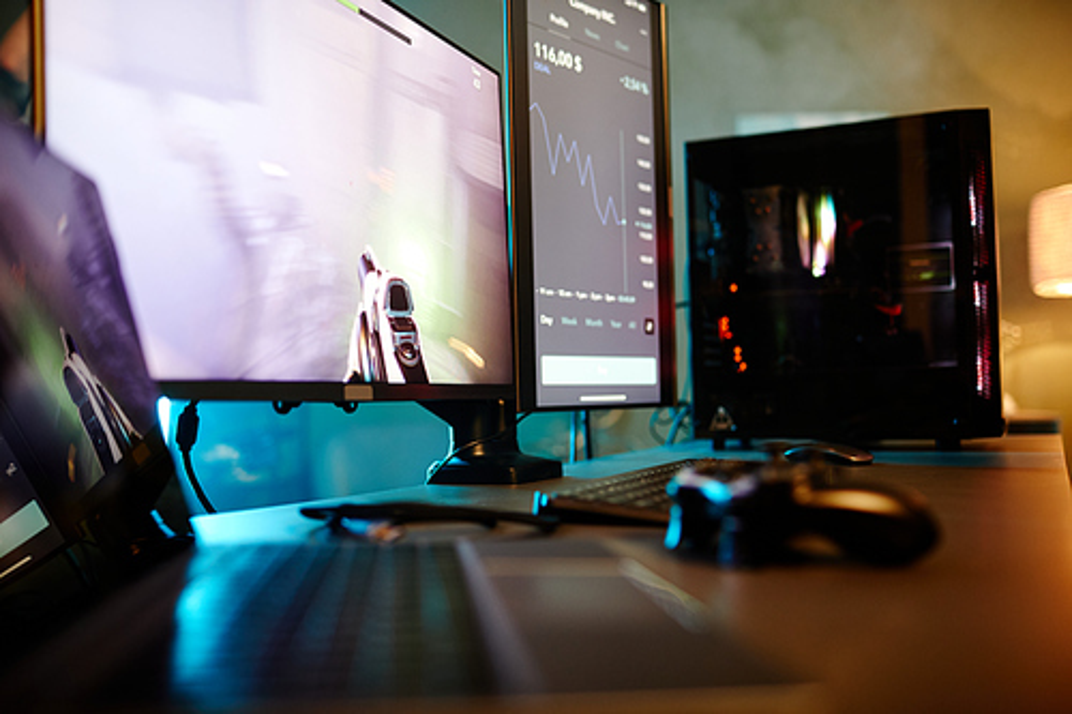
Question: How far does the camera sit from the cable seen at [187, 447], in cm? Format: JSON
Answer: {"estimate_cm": 109.0}

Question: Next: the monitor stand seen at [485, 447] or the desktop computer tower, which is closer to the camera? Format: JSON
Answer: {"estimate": "monitor stand"}

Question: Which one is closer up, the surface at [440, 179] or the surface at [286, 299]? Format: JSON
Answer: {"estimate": "surface at [286, 299]"}

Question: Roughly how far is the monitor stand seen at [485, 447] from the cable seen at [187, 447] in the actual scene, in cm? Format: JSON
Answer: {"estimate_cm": 36.8}

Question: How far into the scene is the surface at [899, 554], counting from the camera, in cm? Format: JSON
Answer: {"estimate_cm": 70.9}

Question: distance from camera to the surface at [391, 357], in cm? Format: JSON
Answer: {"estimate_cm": 110.5}

